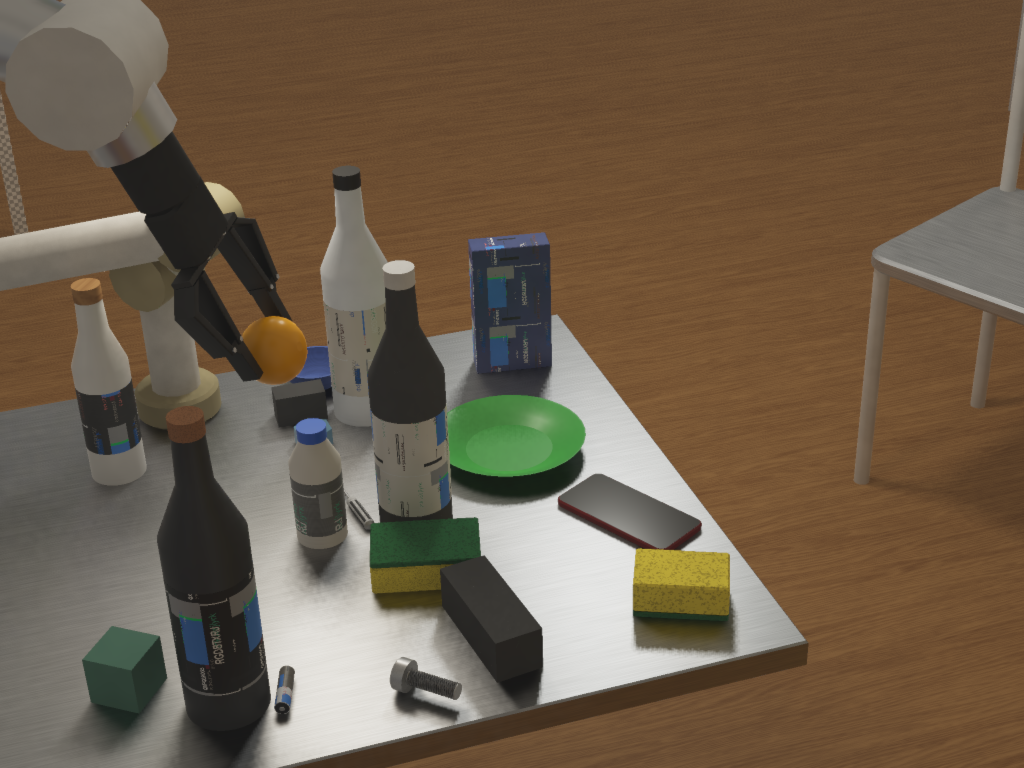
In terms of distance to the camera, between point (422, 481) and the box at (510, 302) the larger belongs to the box at (510, 302).
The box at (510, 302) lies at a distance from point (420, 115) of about 9.3 ft.
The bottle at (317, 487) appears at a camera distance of 5.2 ft.
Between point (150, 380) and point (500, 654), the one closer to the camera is point (500, 654).
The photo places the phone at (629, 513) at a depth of 5.4 ft.
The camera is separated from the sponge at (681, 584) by 4.9 ft.
